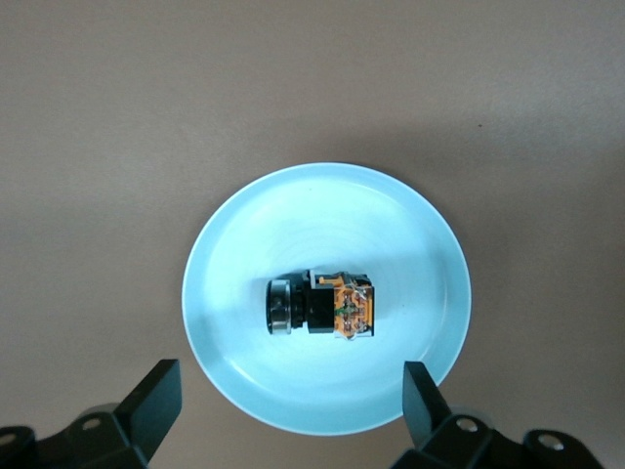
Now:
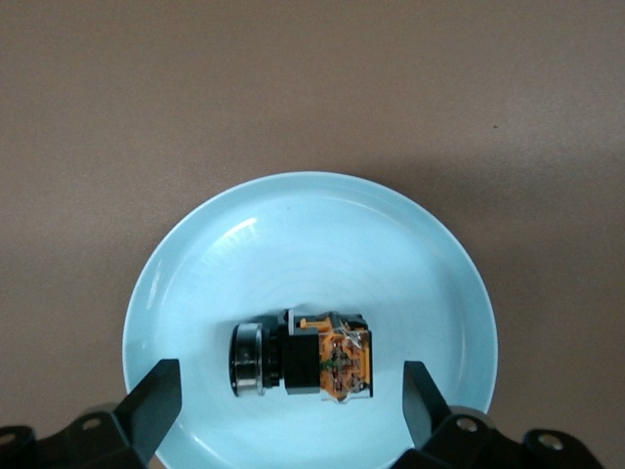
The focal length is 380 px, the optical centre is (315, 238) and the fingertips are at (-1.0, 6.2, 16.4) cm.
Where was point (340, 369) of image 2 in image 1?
[349, 315]
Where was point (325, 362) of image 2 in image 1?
[338, 310]
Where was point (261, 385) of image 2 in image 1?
[290, 326]
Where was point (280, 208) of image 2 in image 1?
[302, 190]
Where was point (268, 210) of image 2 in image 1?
[292, 192]
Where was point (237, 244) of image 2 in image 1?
[268, 219]
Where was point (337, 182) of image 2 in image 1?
[346, 169]
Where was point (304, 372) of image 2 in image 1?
[322, 317]
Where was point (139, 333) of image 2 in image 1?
[193, 287]
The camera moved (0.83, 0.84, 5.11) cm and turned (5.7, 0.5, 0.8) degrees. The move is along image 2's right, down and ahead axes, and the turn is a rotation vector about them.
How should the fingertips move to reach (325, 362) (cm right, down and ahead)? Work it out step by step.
Match in image 1: (338, 310)
Lens distortion: small, but the shift is too small to rely on once the turn is undone
Estimated depth ≈ 17.6 cm
Right of the camera = (x - centre x) * depth / focal length = (325 - 315) * 17.6 / 380 = 0.5 cm
Down from the camera = (y - centre y) * depth / focal length = (362 - 238) * 17.6 / 380 = 5.7 cm
From the fingertips = (right, down, depth) - fingertips = (0.5, 5.7, 17.6) - (-1.0, 6.2, 16.4) = (1.5, -0.5, 1.2) cm
Would the fingertips close on that exact spot? maybe
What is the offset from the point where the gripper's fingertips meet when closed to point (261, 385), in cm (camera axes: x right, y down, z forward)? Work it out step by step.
Match in image 1: (290, 326)
Lens distortion: small
Corrected for the turn = (290, 326) rotated by (-5.7, -0.5, -0.8) degrees = (287, 367)
Shift in x = 287 - 261 = 26 px
Pixels from centre = 287 - 315 = -28 px
Depth = (focal length * move right - pixels from centre * move ahead) / shift = (380 * 0.83 - (-28) * 5.11) / 26 = (315.4 - (-143.08)) / 26 = 458.48 / 26 = 17.6 cm
Right of the camera = (x - centre x) * depth / focal length = (261 - 315) * 17.6 / 380 = -2.5 cm
Down from the camera = (y - centre y) * depth / focal length = (385 - 238) * 17.6 / 380 = 6.8 cm
From the fingertips = (right, down, depth) - fingertips = (-2.5, 6.8, 17.6) - (-1.0, 6.2, 16.4) = (-1.5, 0.6, 1.2) cm
Would the fingertips close on that exact spot? maybe
